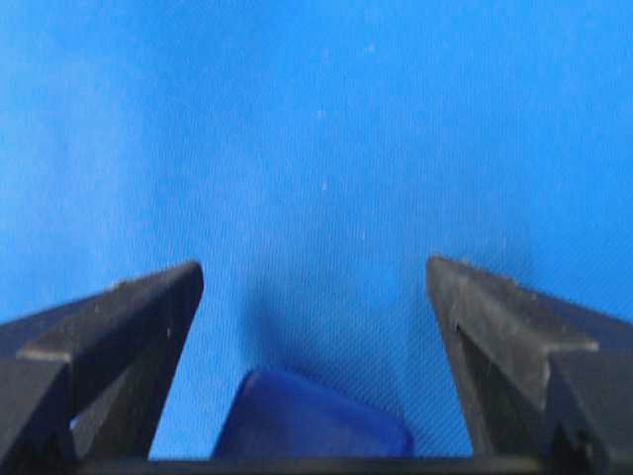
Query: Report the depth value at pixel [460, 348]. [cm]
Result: About 13 centimeters.
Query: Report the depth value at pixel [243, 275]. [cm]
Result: About 18 centimeters.
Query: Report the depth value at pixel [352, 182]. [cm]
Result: About 18 centimeters.
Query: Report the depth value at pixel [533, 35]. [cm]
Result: About 19 centimeters.
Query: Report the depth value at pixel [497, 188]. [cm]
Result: About 18 centimeters.
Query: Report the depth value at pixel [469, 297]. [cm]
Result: About 12 centimeters.
